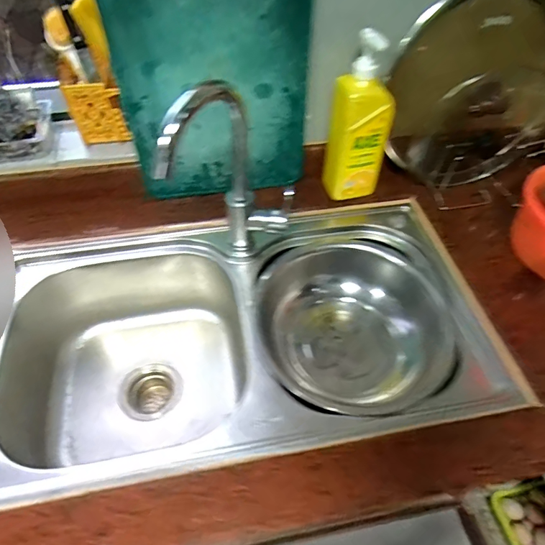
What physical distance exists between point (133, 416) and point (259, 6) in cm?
71.5

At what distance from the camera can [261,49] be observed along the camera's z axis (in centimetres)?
63.2

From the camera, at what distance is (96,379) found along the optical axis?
0.83 m

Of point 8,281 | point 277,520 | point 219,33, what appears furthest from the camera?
point 8,281

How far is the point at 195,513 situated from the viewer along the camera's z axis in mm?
470

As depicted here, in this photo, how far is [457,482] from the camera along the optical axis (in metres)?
0.49

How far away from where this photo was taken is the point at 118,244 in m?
0.76

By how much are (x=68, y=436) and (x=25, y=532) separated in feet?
0.96

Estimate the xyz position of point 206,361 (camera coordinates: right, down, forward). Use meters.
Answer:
(-0.132, 0.178, 0.825)

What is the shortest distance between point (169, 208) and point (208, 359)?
0.31 meters

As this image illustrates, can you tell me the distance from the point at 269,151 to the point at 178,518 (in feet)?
1.98

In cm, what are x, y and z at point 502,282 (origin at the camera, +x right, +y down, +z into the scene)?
(41.0, 1.7, 73.6)

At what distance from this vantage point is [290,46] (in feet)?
2.08

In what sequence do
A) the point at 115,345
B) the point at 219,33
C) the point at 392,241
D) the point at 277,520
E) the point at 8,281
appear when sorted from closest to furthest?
1. the point at 277,520
2. the point at 219,33
3. the point at 392,241
4. the point at 115,345
5. the point at 8,281

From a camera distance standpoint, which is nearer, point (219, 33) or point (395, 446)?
point (395, 446)

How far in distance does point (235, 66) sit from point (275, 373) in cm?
47.7

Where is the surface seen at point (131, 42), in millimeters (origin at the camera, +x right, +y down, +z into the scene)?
(-203, -331, 594)

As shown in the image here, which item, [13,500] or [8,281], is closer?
[13,500]

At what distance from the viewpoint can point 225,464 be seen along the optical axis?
0.51 meters

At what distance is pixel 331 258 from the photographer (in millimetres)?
799

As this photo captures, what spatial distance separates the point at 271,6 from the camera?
0.58 m

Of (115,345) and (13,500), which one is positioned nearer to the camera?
(13,500)

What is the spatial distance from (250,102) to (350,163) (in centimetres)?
20.7
